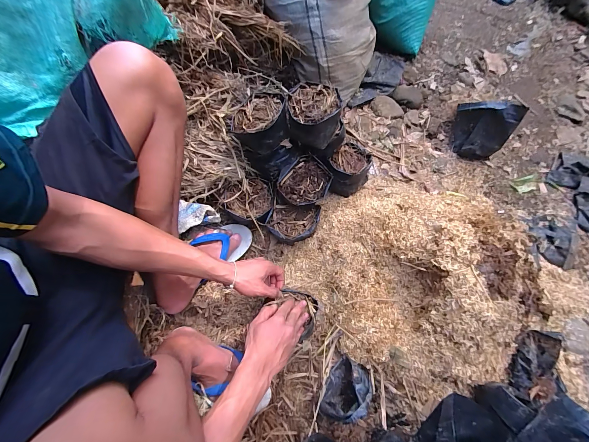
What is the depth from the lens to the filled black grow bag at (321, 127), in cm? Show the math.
Edge pixels: (316, 84), (316, 149)
Actual size across the line of sight ≈ 14.8 cm
Apparent size = 149 − 84 = 65 px
Focal length ≈ 270 px
Distance from the camera = focal length × actual size ÷ apparent size = 270 × 14.8 ÷ 65 = 61.5 cm
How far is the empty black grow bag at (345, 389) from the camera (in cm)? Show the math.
Edge pixels: (355, 361), (338, 421)
Actual size across the line of sight ≈ 12.0 cm
Apparent size = √((355 − 338)² + (421 − 361)²) = 62 px
Distance from the camera = focal length × actual size ÷ apparent size = 270 × 12.0 ÷ 62 = 52.3 cm
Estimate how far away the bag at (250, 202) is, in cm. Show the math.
Edge pixels: (219, 207), (273, 207)
Actual size across the line of sight ≈ 13.7 cm
Apparent size = 273 − 219 = 54 px
Distance from the camera = focal length × actual size ÷ apparent size = 270 × 13.7 ÷ 54 = 68.5 cm
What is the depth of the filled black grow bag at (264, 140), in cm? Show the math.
Edge pixels: (233, 118), (260, 176)
Actual size across the line of sight ≈ 15.4 cm
Apparent size = √((260 − 233)² + (176 − 118)²) = 64 px
Distance from the camera = focal length × actual size ÷ apparent size = 270 × 15.4 ÷ 64 = 65.0 cm
